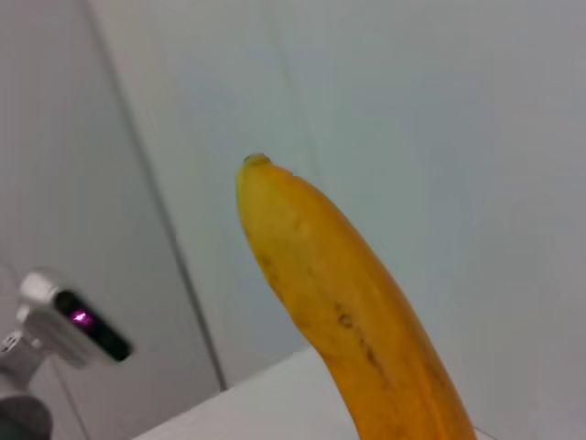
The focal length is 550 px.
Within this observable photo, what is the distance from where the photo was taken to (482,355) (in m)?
0.495

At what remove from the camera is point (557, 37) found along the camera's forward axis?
0.325m

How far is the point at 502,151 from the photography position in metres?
0.388

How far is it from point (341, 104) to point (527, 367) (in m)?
0.275

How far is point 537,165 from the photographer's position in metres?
0.369

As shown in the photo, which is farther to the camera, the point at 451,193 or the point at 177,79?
the point at 177,79

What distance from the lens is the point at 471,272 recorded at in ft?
1.510

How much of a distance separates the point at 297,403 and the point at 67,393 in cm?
81.5

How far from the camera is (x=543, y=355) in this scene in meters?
0.435

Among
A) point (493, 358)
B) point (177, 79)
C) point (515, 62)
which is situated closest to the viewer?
point (515, 62)

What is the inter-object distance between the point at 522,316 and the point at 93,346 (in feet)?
1.047

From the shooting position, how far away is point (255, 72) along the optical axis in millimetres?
625

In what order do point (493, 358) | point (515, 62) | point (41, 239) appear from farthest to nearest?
point (41, 239)
point (493, 358)
point (515, 62)

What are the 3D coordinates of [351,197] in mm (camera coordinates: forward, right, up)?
(560, 53, 25)

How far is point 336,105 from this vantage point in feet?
1.702

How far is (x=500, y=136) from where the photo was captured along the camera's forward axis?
1.256 ft

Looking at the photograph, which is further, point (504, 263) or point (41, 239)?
point (41, 239)

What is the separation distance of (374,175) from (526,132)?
0.167 meters

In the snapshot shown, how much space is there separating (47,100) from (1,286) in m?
0.401

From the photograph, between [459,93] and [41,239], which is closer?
[459,93]

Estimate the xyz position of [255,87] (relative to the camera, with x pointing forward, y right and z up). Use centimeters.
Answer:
(64.1, -5.1, 15.5)

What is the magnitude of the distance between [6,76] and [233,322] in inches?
25.90

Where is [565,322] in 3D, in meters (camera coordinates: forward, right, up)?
(0.404, 0.192, -0.072)
